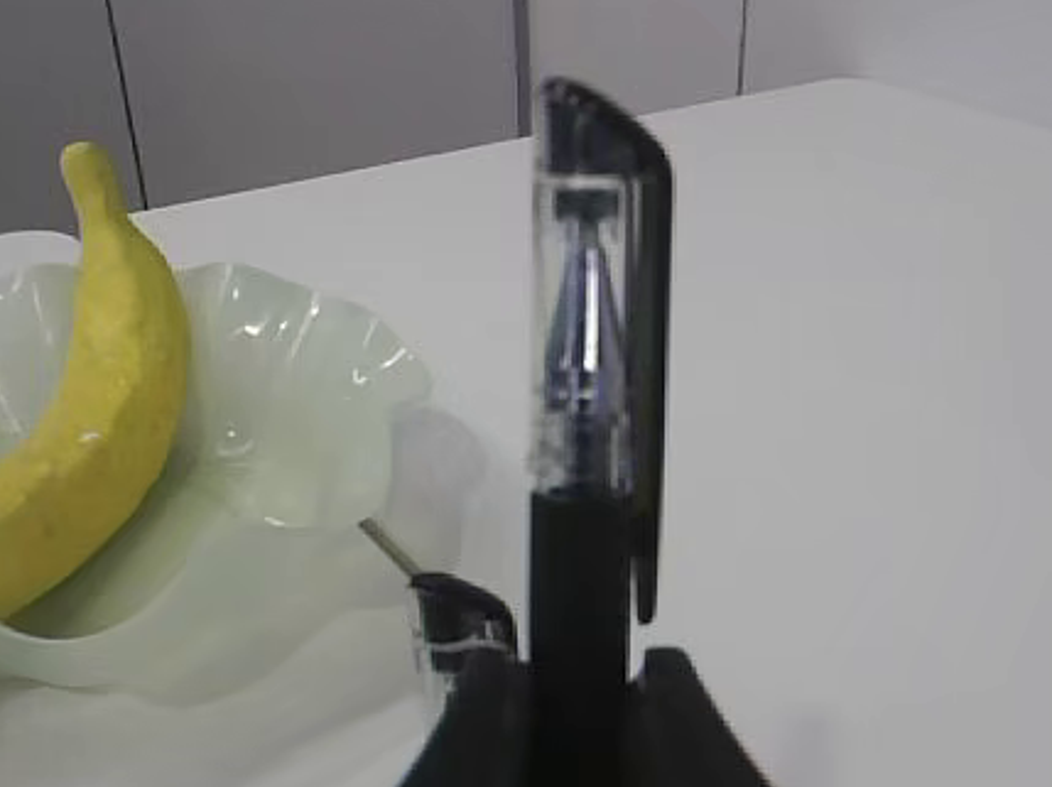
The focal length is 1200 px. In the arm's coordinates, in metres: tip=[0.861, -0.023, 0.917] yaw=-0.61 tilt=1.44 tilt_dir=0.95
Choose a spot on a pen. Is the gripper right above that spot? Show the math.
Pen: pixel (589, 418)
Spot straight below the gripper: (571, 684)
Error right in the image: about 0.000 m
Error up in the image: about 0.002 m
Image right, in the arm's axes = (cos(yaw), sin(yaw)) = (cos(-0.61), sin(-0.61)) = (0.820, -0.573)
Image up, in the arm's axes = (-sin(yaw), cos(yaw)) = (0.573, 0.820)
Move = error right * image right + error up * image up = 0.000 * (0.820, -0.573) + 0.002 * (0.573, 0.820) = (0.001, 0.002) m
New position = tip + move = (0.861, -0.023) + (0.001, 0.002) = (0.862, -0.021) m
Length of the move = sqrt(0.001^2 + 0.002^2) = 0.002 m
Lined up (within 0.02 m)? 0.002 < 0.02, so yes
